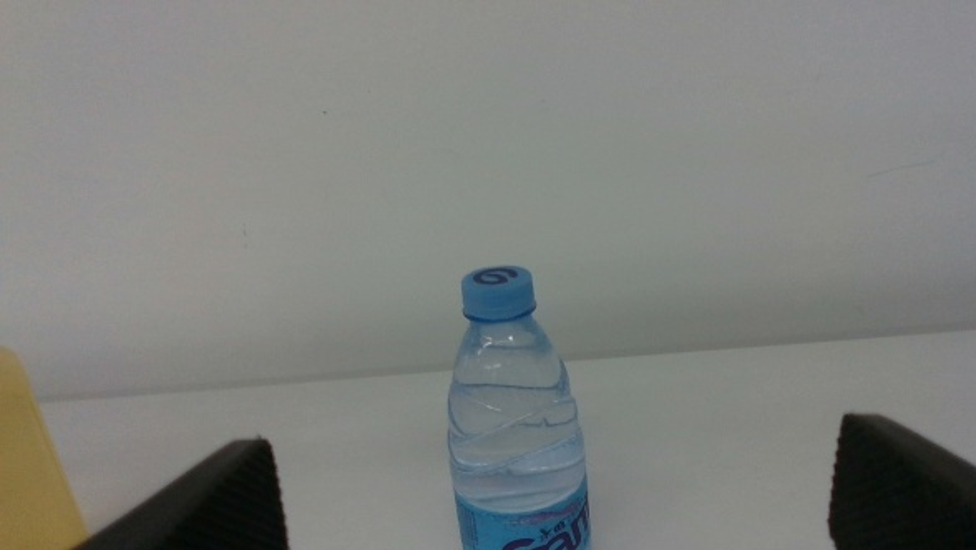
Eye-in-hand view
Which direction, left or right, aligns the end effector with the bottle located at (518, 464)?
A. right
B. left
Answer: B
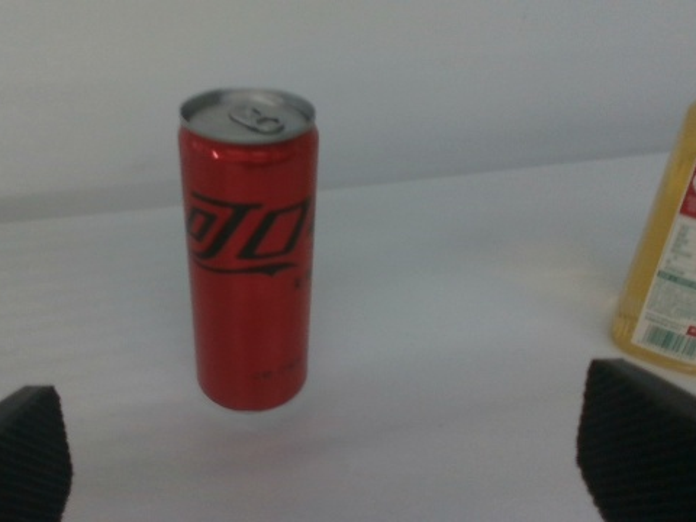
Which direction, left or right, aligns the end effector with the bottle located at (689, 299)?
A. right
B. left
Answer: A
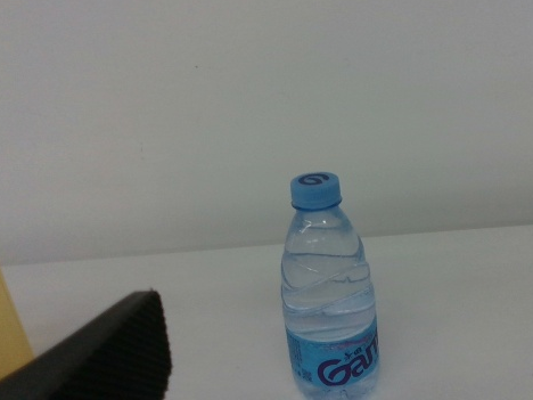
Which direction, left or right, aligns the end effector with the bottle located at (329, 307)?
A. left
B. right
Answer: A
